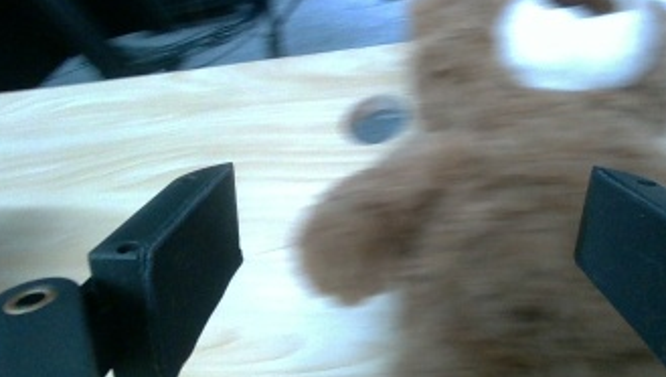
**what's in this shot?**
A blurry brown plush bear with a white muzzle on a pale wood-grain table, with dark gripper jaws at the left and right edges.

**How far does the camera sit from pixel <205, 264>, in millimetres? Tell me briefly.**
Looks like 87 millimetres.

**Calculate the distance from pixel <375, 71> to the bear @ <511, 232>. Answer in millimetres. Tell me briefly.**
I'd say 239 millimetres.

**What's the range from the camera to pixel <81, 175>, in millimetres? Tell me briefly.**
Around 409 millimetres.

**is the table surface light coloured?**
Yes, it's a pale wood-grain surface.

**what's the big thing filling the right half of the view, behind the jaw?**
It's a brown furry stuffed bear.

